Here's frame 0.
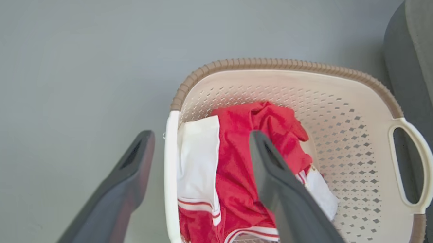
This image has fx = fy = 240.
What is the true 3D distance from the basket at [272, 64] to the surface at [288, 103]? About 10.2 cm
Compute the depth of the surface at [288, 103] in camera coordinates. About 35.1 cm
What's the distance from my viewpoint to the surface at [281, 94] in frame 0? About 32.7 cm
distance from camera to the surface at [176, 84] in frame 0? About 36.1 cm
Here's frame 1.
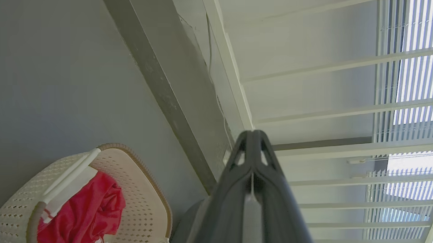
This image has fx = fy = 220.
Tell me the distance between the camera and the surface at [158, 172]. About 72.8 cm
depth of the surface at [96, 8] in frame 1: About 59.7 cm
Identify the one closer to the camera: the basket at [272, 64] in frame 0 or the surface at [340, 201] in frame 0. The basket at [272, 64] in frame 0
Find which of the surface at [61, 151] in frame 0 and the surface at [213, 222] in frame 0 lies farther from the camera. The surface at [61, 151] in frame 0
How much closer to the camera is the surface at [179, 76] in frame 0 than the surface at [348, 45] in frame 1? 49.0 cm
